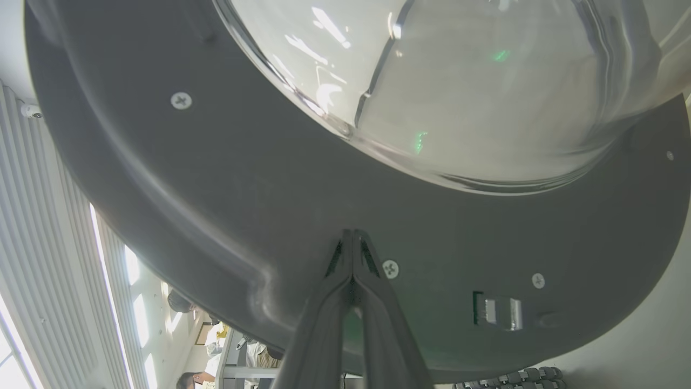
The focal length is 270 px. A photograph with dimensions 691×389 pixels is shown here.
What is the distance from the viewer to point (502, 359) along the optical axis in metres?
0.110

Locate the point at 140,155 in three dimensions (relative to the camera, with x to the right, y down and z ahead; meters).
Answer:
(-0.074, -0.022, 0.095)

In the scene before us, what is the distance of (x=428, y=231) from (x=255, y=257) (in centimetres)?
7.5

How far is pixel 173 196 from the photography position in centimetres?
9.4

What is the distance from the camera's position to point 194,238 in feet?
0.310

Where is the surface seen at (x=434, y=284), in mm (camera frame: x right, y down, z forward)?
(38, 30, 113)

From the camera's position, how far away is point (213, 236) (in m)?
0.095

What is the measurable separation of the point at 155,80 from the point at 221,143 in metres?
0.035

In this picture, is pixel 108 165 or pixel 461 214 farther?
pixel 461 214

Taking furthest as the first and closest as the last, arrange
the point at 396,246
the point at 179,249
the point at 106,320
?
the point at 106,320, the point at 396,246, the point at 179,249

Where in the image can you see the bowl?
(459,81)

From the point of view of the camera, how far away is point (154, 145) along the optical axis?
0.098 metres

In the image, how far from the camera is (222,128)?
0.109 meters

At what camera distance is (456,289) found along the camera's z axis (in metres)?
0.115

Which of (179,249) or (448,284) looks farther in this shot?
(448,284)

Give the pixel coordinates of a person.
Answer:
[189,379]

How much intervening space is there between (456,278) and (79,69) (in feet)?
0.564

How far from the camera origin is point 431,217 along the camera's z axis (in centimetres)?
12.3

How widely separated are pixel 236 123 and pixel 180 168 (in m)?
0.029
